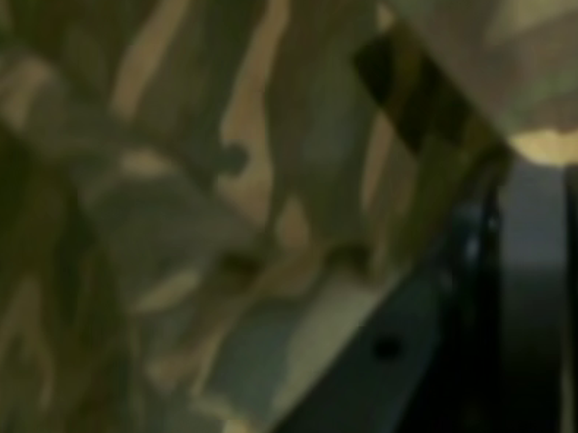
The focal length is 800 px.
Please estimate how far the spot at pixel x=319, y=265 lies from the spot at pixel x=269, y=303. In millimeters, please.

19 mm

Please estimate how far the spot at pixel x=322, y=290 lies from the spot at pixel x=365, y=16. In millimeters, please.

76 mm

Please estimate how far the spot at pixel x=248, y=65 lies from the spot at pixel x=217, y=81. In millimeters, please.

10 mm

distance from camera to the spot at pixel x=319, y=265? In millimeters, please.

221 mm

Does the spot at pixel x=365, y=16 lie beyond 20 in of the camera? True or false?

false

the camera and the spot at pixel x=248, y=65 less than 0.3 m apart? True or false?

true

